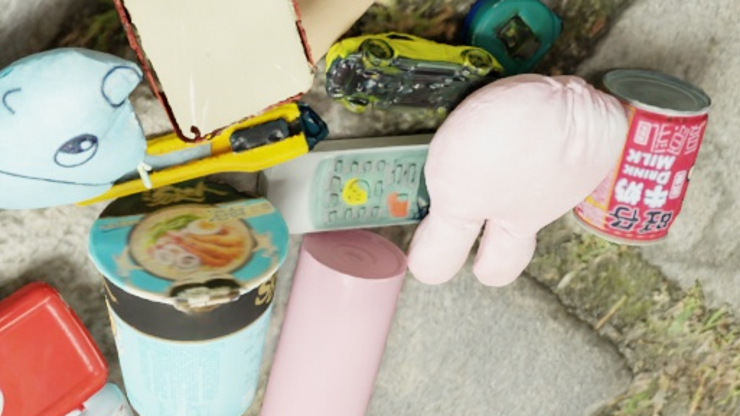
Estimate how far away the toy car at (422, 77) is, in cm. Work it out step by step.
Opposite edges: (322, 70), (502, 72)
Physical size ≈ 10.3 cm
Apparent size = √((502 − 322)² + (72 − 70)²) = 180 px
Focal length ≈ 1320 px
Depth = focal length × physical size / apparent size = 1320 × 10.3 / 180 = 75.5 cm
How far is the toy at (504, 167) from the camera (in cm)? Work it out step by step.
Opposite edges: (585, 80), (410, 274)
Physical size ≈ 15.4 cm
Apparent size = √((585 − 410)² + (274 − 80)²) = 261 px
Depth = focal length × physical size / apparent size = 1320 × 15.4 / 261 = 77.9 cm
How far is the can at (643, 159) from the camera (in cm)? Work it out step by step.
Opposite edges: (660, 72), (623, 244)
Physical size ≈ 10.9 cm
Apparent size = √((660 − 623)² + (244 − 72)²) = 176 px
Depth = focal length × physical size / apparent size = 1320 × 10.9 / 176 = 81.8 cm
